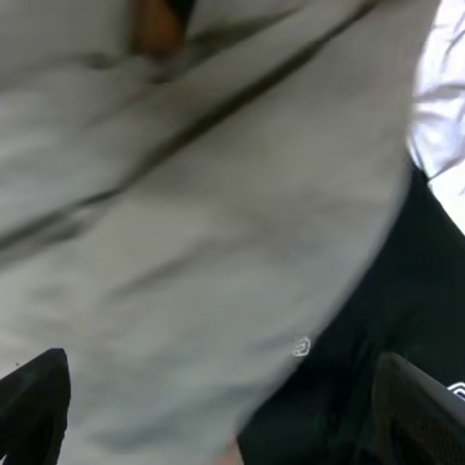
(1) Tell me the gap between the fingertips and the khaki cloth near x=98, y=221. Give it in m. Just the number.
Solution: 0.254
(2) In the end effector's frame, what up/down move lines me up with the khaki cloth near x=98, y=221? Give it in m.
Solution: down by 0.058
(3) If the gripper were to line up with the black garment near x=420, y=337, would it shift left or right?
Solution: right
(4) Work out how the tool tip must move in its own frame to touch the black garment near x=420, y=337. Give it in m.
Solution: right by 0.136; down by 0.116; forward by 0.161
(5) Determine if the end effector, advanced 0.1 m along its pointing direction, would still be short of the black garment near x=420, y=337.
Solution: yes
